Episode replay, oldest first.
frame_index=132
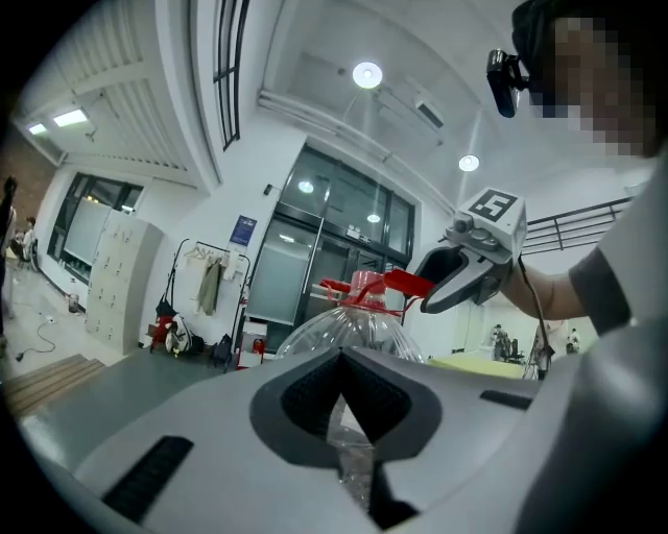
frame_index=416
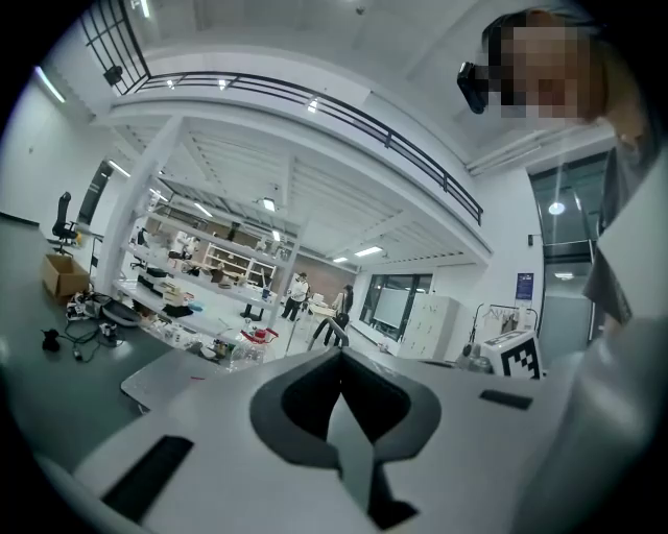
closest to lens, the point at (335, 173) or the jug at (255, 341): the jug at (255, 341)
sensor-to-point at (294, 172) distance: 7.5 feet
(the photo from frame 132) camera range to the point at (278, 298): 8.9 feet
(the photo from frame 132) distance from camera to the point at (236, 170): 7.3 feet
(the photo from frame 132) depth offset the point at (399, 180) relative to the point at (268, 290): 4.1 feet
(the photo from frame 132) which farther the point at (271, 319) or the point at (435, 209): the point at (435, 209)
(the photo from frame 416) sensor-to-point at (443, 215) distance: 6.5 feet
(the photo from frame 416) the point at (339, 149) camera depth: 5.0 feet
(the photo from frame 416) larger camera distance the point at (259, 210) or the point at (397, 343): the point at (397, 343)
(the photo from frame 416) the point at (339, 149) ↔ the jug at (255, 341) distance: 6.4 feet
